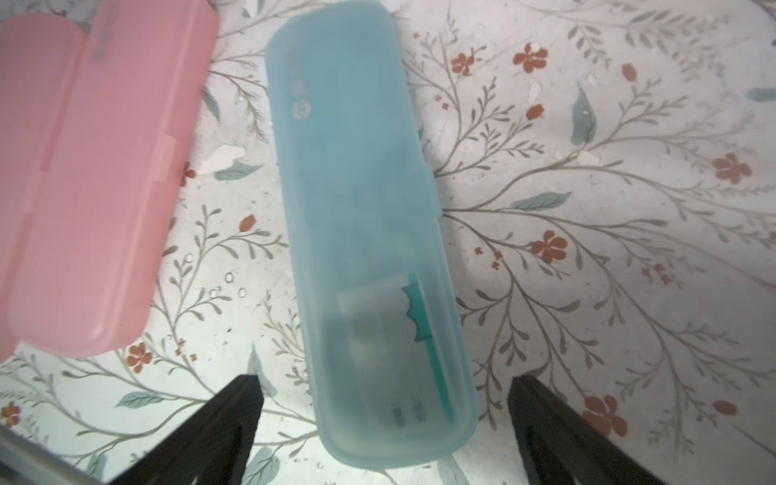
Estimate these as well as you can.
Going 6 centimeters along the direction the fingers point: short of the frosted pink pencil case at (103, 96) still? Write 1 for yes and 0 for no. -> 1
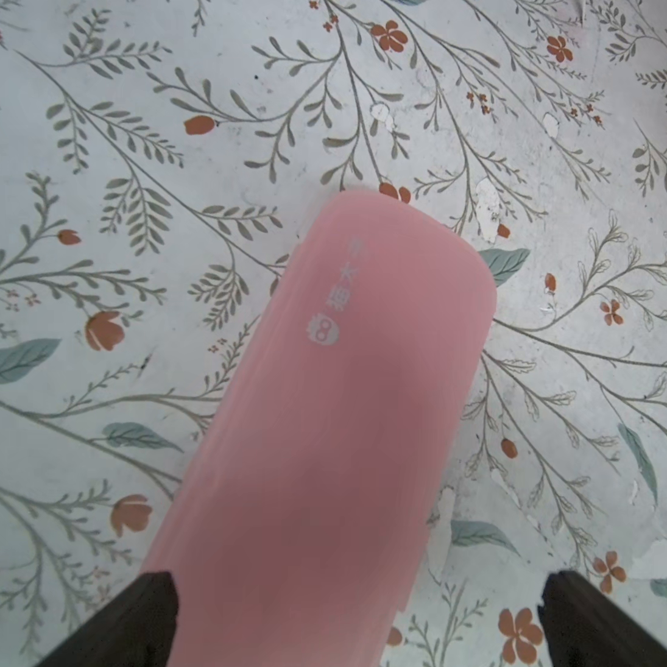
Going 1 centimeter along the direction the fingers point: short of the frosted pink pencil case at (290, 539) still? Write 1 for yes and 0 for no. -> 1
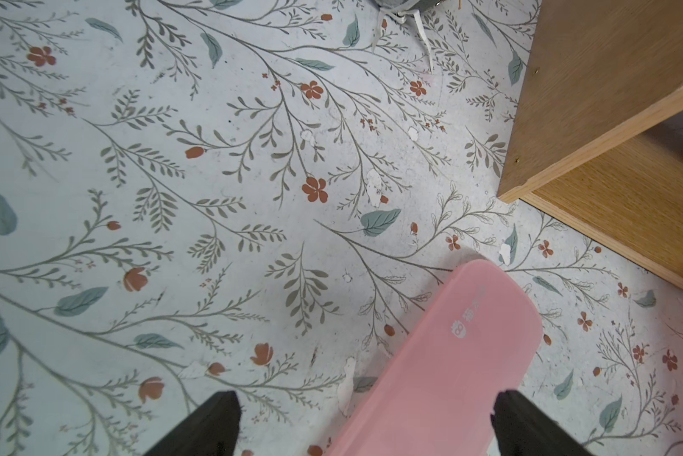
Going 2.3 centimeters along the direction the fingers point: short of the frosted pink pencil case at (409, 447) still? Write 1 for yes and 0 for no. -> 1
